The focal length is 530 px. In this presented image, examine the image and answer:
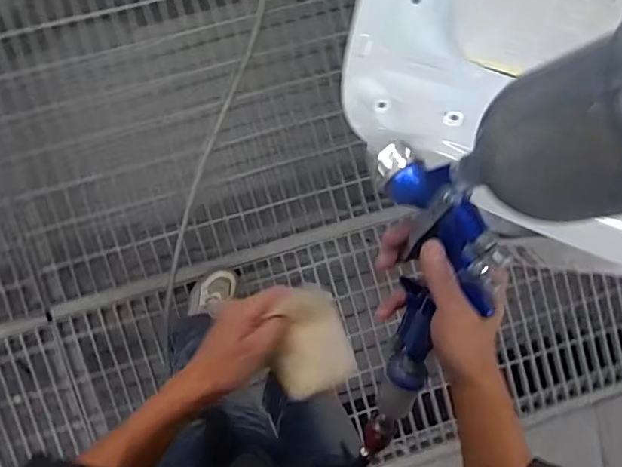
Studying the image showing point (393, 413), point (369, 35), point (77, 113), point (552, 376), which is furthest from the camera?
point (552, 376)

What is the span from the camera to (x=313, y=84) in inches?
56.41

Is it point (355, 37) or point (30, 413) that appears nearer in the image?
point (355, 37)

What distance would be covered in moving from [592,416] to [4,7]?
195.3 centimetres

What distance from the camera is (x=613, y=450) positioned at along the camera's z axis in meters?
1.567

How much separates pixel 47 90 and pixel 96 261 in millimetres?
454

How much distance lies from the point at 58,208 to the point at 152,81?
0.410 metres

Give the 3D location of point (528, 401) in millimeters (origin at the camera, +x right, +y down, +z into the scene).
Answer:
(626, 485, 1541)

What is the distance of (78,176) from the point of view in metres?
1.373

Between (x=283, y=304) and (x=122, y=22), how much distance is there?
3.816 ft

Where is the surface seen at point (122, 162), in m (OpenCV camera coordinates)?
(-0.498, -0.187, 1.389)

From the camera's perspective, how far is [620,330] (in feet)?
5.120

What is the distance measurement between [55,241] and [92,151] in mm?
251

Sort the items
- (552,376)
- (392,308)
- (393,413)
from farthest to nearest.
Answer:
(552,376) → (393,413) → (392,308)

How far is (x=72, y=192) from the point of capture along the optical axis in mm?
1362

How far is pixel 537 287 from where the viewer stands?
5.000 ft

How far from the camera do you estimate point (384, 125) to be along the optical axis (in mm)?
819

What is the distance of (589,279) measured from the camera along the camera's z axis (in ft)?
5.039

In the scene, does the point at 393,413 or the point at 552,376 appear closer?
the point at 393,413

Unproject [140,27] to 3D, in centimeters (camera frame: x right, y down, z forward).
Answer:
(-44.5, -53.7, 137.4)

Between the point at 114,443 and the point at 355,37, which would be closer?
the point at 114,443

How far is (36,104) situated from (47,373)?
69.2 centimetres

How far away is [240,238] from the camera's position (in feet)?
4.800
